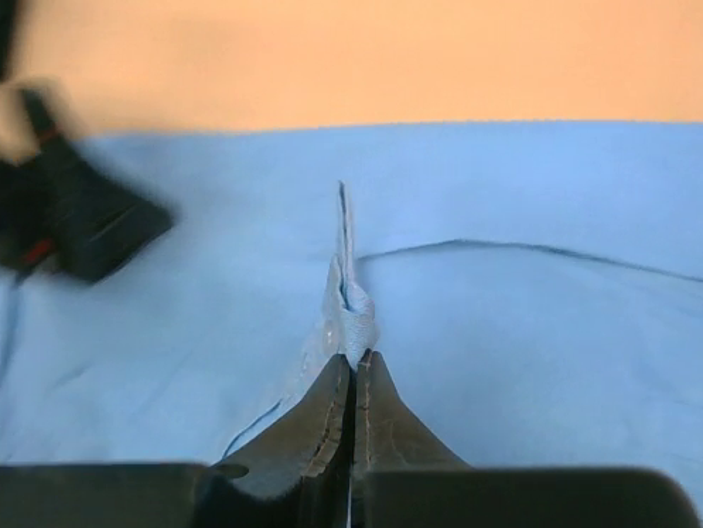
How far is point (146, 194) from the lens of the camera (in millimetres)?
336

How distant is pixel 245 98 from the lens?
0.389 m

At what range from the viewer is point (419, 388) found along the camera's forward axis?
32.7 centimetres

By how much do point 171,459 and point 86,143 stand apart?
23.1 centimetres

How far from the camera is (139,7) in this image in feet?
1.382

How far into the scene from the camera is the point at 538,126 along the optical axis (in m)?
0.337

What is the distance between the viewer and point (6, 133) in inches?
17.03

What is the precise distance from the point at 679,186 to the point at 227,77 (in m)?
0.297

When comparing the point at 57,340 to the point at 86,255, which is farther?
the point at 57,340

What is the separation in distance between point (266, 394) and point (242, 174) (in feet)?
0.469

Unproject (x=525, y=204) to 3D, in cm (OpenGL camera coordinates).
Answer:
(10.3, 3.5, -32.9)

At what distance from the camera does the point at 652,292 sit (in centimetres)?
30.7

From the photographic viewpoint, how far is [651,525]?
0.098 ft

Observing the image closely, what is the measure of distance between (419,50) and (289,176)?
4.60 inches

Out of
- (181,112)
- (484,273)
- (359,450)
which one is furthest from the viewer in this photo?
(181,112)

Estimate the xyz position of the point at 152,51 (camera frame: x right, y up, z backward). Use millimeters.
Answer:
(-142, 151, -413)

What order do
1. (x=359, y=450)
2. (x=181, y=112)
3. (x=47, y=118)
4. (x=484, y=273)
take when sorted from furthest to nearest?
1. (x=181, y=112)
2. (x=484, y=273)
3. (x=47, y=118)
4. (x=359, y=450)

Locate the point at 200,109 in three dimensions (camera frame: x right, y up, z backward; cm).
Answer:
(-10.4, 10.6, -39.6)

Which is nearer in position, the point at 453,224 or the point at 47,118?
the point at 47,118

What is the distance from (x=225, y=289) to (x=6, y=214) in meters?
0.126

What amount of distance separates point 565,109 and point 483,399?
0.597 ft

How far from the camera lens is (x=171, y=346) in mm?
364

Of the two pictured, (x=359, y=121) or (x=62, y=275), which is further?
(x=359, y=121)
